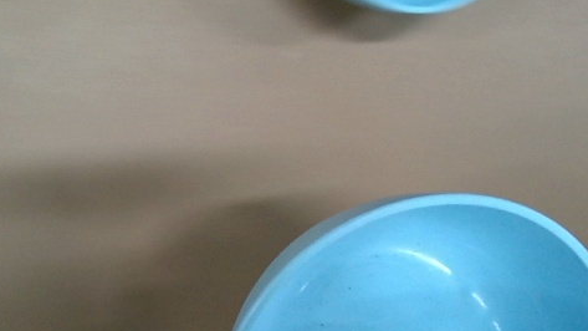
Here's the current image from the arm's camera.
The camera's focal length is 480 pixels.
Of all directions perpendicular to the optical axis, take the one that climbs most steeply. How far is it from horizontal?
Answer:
Roughly 23°.
